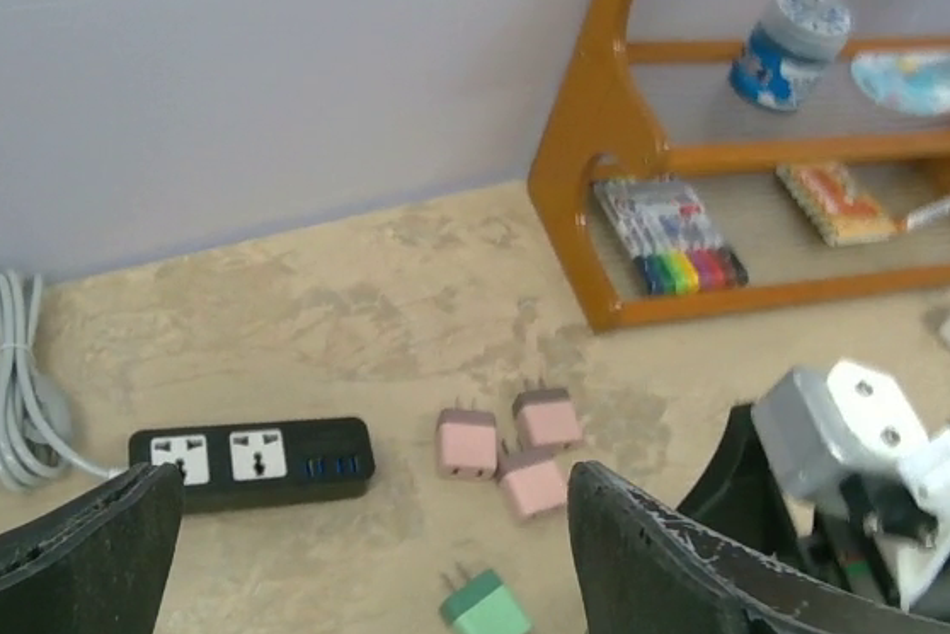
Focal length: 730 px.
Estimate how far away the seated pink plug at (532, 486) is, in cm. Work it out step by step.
True span ≈ 4.7 cm
Opposite edges: (532, 449), (532, 515)
Span in pixels = 515 - 449 = 66 px
Distance = focal length · true span / span in pixels = 730 · 4.7 / 66 = 52.0 cm
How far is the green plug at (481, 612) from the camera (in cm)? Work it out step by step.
True span ≈ 4.4 cm
Opposite edges: (455, 633), (510, 590)
Span in pixels = √((510 - 455)² + (633 - 590)²) = 70 px
Distance = focal length · true span / span in pixels = 730 · 4.4 / 70 = 45.9 cm
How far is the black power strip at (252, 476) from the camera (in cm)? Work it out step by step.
True span ≈ 5.5 cm
Opposite edges: (249, 424), (255, 507)
Span in pixels = √((255 - 249)² + (507 - 424)²) = 83 px
Distance = focal length · true span / span in pixels = 730 · 5.5 / 83 = 48.4 cm
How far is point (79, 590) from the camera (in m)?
0.103
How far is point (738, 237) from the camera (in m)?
0.702
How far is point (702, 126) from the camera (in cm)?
56.2
